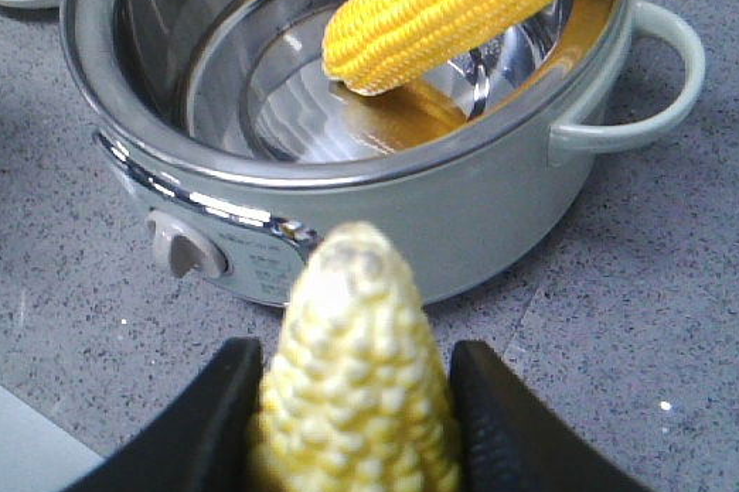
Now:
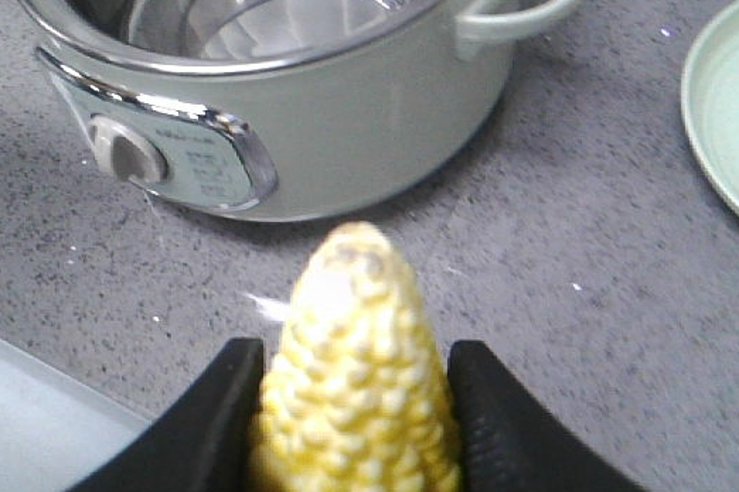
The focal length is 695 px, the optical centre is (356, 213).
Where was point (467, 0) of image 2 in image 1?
[563, 108]
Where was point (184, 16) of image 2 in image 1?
[246, 79]
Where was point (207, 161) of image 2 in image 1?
[270, 265]
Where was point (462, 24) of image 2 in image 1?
[556, 133]
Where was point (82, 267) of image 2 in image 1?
[132, 344]
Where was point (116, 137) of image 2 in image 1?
[176, 236]
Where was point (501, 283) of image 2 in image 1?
[580, 394]
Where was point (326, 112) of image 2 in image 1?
[401, 222]
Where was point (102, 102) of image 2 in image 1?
[162, 199]
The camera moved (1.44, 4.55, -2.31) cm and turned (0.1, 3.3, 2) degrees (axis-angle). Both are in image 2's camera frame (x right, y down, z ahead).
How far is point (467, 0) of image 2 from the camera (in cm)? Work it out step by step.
In image 1: (563, 108)
Lens distortion: small
With the camera's turn undone = (563, 108) rotated by (-0.1, -3.3, -2) degrees = (516, 104)
Shift in y = 104 - 0 = 104 px
Pixels from centre = 104 - 213 = -109 px
Depth = (focal length × move down - pixels from centre × move ahead) / shift = (695 × 4.55 - (-109) × (-2.31)) / 104 = (3162.25 - 251.79) / 104 = 2910.46 / 104 = 28.0 cm
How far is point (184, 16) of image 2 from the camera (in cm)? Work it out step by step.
In image 1: (246, 79)
Lens distortion: small
With the camera's turn undone = (246, 79) rotated by (-0.1, -3.3, -2) degrees = (200, 83)
Shift in y = 83 - 16 = 67 px
Pixels from centre = 83 - 213 = -130 px
Depth = (focal length × move down - pixels from centre × move ahead) / shift = (695 × 4.55 - (-130) × (-2.31)) / 67 = (3162.25 - 300.3) / 67 = 2861.95 / 67 = 42.7 cm
